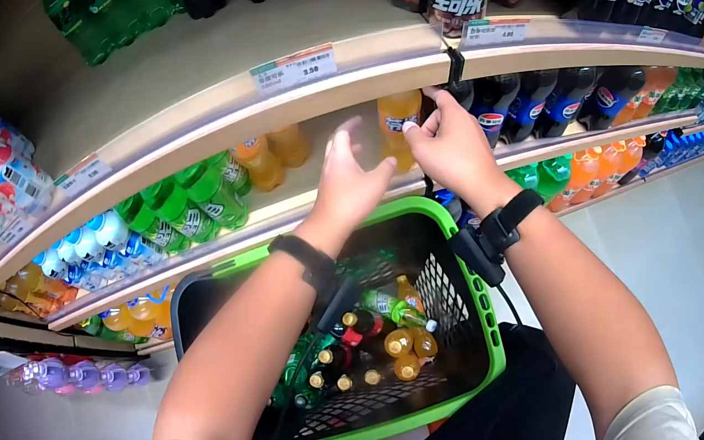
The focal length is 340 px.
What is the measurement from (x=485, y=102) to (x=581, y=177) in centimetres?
49.4

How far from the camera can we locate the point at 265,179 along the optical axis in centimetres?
58.5

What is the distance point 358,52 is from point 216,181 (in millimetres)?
295

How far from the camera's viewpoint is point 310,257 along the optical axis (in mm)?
317

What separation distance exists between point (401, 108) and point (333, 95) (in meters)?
0.15

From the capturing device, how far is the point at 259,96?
0.32m

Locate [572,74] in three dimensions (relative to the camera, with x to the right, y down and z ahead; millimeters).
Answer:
(355, -253, 439)

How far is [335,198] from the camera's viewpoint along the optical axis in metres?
0.36

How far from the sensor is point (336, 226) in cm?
34.6

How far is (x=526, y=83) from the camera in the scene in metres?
0.47

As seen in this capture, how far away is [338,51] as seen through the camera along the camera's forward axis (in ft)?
1.08

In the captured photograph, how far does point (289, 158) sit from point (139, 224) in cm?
29.1

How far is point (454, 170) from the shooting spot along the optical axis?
0.31 metres

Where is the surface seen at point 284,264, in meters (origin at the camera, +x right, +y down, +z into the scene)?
(-0.063, 0.040, 0.311)

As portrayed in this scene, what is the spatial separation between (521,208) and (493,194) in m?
0.03

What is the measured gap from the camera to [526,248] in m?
0.27

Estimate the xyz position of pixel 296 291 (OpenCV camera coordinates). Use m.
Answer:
(-0.051, 0.065, 0.304)
